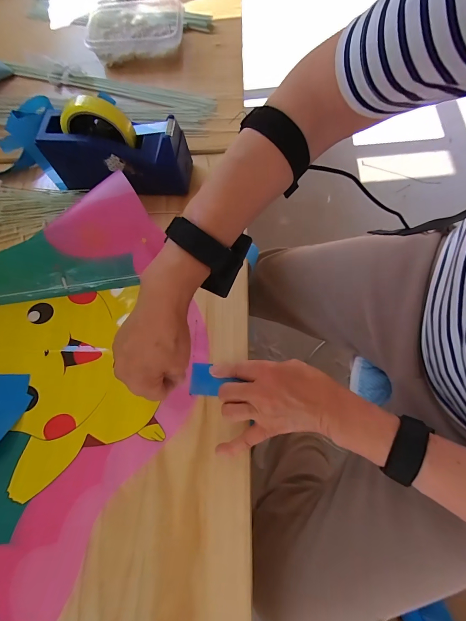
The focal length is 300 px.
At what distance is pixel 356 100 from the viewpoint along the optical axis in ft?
0.685

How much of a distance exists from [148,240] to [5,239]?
250mm

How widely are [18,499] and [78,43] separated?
857 millimetres

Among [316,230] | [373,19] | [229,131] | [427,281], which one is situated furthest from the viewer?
[316,230]

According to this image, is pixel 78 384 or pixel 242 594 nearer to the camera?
pixel 242 594

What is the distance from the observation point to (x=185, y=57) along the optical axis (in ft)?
1.854

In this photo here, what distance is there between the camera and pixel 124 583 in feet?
1.049

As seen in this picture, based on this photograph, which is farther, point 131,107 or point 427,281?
point 131,107

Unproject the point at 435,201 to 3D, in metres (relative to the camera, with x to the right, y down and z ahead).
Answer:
(0.719, -0.387, 1.047)

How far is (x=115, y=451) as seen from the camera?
366 millimetres

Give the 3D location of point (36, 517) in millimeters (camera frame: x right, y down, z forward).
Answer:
(-230, 243, 346)

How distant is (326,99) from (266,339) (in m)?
0.730

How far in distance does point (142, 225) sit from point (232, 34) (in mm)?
492

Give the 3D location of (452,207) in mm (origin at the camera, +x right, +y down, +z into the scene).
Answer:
(767, -360, 1034)

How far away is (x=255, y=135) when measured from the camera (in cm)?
23.7

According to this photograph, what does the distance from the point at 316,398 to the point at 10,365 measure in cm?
40.2

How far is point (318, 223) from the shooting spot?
3.242 feet

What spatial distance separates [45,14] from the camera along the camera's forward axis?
2.180 ft

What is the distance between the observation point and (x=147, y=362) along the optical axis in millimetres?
270

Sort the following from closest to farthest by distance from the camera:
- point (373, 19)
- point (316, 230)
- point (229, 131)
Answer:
point (373, 19) < point (229, 131) < point (316, 230)

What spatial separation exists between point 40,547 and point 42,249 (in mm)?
364

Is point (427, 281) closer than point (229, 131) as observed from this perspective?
Yes

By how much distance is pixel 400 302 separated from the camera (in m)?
0.398
